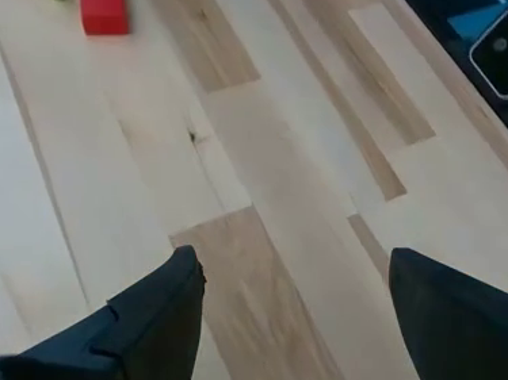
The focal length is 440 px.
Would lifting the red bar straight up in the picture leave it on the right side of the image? No.
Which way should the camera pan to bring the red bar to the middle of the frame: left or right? Left.
